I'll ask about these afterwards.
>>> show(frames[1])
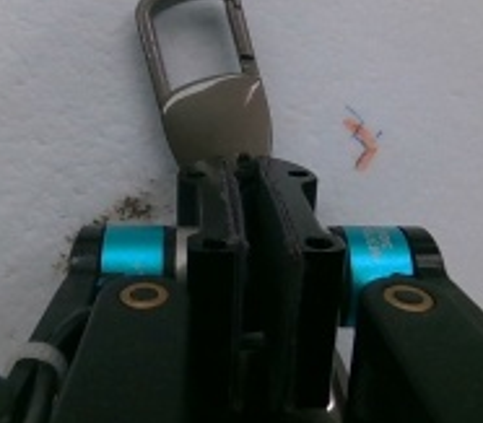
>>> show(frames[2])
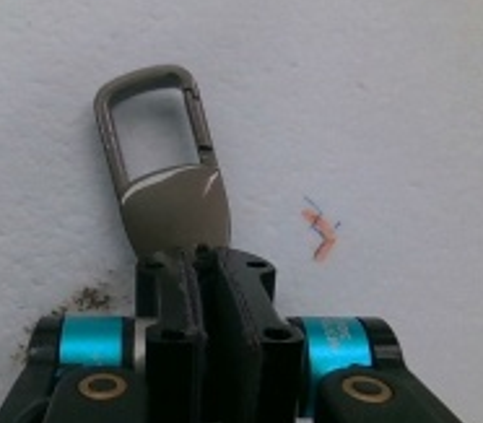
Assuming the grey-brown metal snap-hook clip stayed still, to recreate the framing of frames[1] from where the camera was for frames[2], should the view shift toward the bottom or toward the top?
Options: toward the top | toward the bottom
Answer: toward the bottom
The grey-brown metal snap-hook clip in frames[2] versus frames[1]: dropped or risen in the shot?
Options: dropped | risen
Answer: dropped
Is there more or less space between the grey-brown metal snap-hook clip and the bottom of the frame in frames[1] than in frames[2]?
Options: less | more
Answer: more
